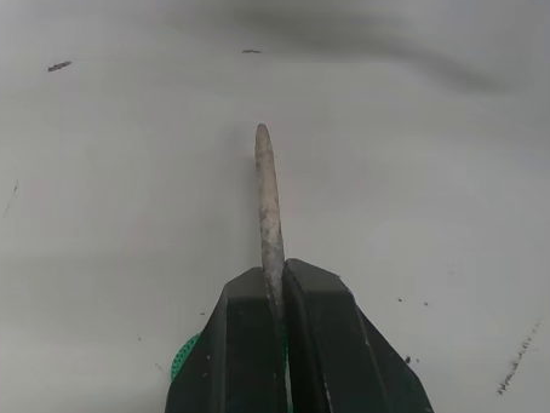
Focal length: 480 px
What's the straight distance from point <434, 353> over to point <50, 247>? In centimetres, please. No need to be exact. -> Approximately 9 centimetres.
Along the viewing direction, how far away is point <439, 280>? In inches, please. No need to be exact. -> Estimated at 4 inches.
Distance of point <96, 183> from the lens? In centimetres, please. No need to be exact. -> The camera is 12 centimetres from point <96, 183>.
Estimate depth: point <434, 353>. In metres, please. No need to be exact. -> About 0.10 metres.
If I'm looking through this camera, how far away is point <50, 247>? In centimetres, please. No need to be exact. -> Point <50, 247> sits about 11 centimetres away.
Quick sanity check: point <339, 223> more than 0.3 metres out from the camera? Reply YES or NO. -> NO
